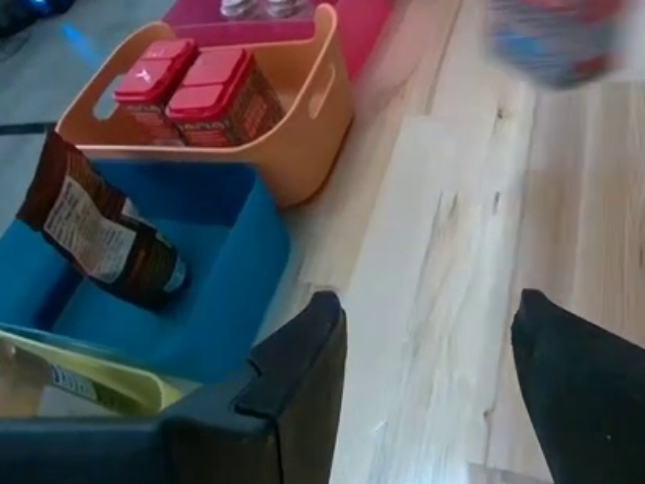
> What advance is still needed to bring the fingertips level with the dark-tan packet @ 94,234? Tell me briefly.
About 18.7 cm.
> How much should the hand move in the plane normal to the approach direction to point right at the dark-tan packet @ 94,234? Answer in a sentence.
The in-plane displacement from the gripper axis to the dark-tan packet @ 94,234 amounts to 18.2 cm to the left and 5.0 cm down.
